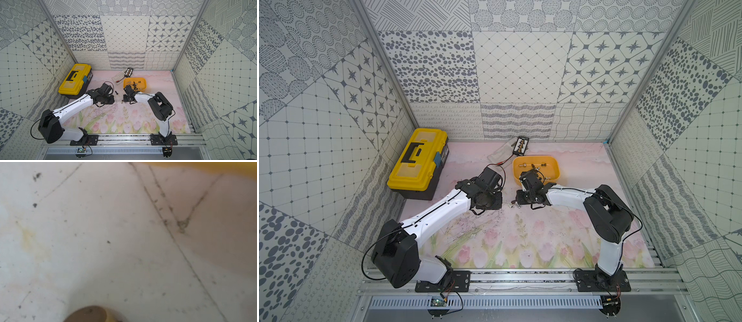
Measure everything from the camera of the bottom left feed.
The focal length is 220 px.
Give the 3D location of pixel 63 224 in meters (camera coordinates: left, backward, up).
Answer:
(0.032, -0.102, 0.008)

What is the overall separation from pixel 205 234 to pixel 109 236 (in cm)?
4.0

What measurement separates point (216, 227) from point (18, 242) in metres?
0.092

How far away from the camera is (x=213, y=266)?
0.099m

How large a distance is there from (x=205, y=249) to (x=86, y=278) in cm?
5.3

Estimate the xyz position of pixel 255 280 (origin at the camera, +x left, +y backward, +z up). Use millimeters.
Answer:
(-48, -98, -13)

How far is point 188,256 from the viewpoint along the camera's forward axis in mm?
99

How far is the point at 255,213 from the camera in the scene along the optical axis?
0.095m

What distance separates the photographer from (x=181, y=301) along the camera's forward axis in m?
0.101

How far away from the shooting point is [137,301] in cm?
10.3

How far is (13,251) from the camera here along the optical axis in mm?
105

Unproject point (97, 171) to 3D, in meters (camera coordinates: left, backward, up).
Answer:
(0.015, -0.098, 0.031)

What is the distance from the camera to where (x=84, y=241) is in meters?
0.102

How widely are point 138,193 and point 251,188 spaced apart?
0.043 meters

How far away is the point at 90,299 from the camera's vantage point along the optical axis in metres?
0.104

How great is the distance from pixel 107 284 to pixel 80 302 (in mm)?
16

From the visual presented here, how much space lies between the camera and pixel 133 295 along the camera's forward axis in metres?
0.102
